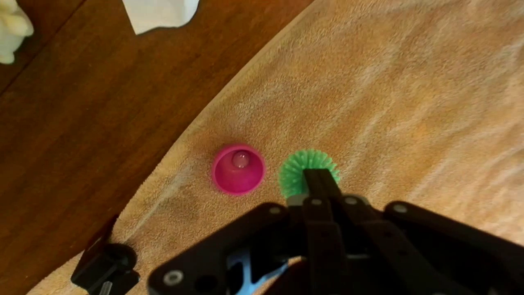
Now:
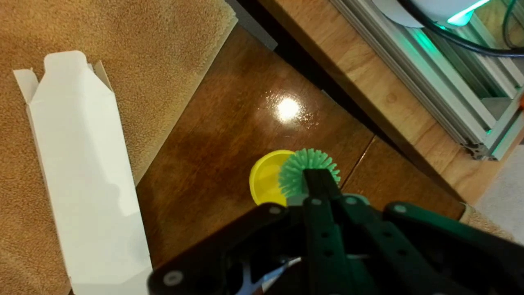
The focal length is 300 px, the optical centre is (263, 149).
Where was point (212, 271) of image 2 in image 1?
on the gripper
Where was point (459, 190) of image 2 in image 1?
out of view
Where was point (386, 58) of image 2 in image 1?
out of view
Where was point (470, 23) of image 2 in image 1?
out of view
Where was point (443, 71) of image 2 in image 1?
out of view
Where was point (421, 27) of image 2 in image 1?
out of view
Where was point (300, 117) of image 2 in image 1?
out of view
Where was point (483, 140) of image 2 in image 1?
out of view
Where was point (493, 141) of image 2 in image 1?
out of view
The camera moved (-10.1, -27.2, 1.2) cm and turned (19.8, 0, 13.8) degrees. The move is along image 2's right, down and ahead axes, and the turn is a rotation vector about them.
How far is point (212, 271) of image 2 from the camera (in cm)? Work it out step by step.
Same point in image 1: it moves with the camera, so can't triangulate
Depth by eye ≈ 8.9 cm
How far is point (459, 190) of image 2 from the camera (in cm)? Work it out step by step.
Same point in image 1: out of view, so can't triangulate
Depth by eye ≈ 41.9 cm
